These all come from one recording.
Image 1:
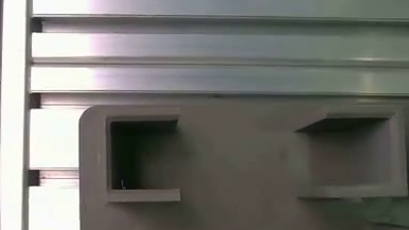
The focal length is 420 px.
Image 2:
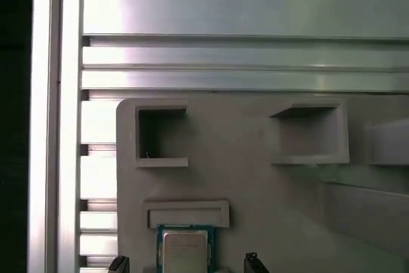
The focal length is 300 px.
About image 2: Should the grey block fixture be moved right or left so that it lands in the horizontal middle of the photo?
left
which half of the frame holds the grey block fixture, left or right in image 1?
right
